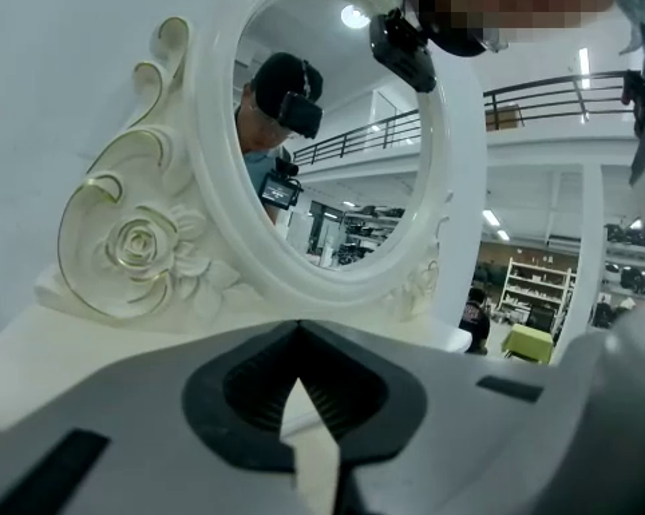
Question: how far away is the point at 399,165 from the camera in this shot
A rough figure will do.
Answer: I'd estimate 337 cm.

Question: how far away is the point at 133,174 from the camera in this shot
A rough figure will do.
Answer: I'd estimate 12 cm.

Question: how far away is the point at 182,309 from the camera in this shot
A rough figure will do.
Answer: I'd estimate 17 cm.

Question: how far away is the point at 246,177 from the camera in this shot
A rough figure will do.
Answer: I'd estimate 17 cm.

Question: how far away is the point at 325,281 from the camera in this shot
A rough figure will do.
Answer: I'd estimate 26 cm.

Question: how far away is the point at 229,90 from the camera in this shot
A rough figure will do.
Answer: I'd estimate 13 cm.

